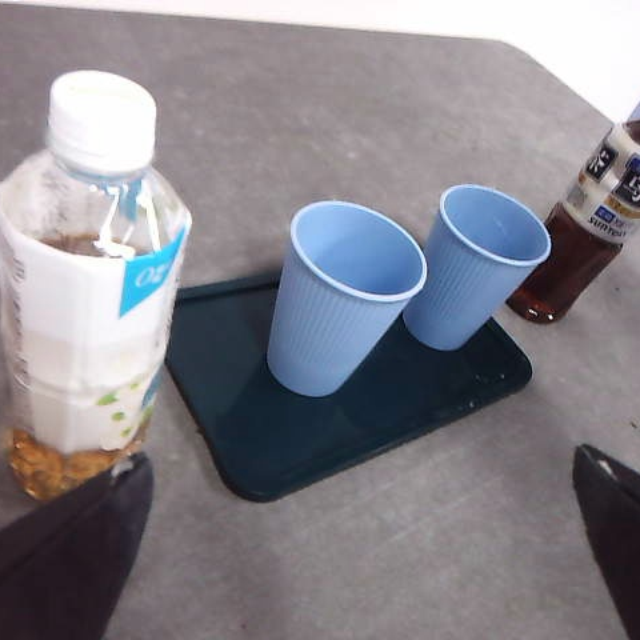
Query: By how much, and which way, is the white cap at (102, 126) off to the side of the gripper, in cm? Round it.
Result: 8 cm left
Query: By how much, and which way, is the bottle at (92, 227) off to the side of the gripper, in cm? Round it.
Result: 9 cm left
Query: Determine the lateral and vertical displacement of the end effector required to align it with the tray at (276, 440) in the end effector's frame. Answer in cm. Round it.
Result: 5 cm left and 12 cm down
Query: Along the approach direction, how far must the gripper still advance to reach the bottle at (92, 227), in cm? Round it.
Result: 9 cm
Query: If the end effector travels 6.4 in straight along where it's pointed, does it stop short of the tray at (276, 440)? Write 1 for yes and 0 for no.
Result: 1
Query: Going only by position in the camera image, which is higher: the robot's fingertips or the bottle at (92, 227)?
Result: the bottle at (92, 227)
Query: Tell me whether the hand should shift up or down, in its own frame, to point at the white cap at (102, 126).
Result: up
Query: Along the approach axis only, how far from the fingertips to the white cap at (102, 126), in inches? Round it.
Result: 3 in
